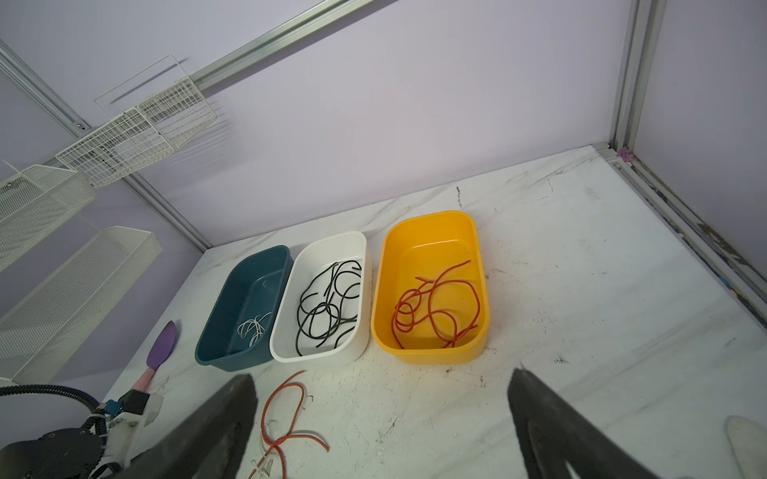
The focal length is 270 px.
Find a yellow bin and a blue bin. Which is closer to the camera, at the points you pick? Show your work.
Yellow bin: at (430, 243), depth ≈ 52.9 cm
Blue bin: at (254, 286), depth ≈ 65.4 cm
Compare the depths: 52.9 < 65.4
Closer: yellow bin
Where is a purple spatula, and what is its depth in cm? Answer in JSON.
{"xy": [161, 350], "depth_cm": 62.6}
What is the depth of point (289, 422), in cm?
40.5
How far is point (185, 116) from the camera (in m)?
0.607
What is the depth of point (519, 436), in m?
0.091
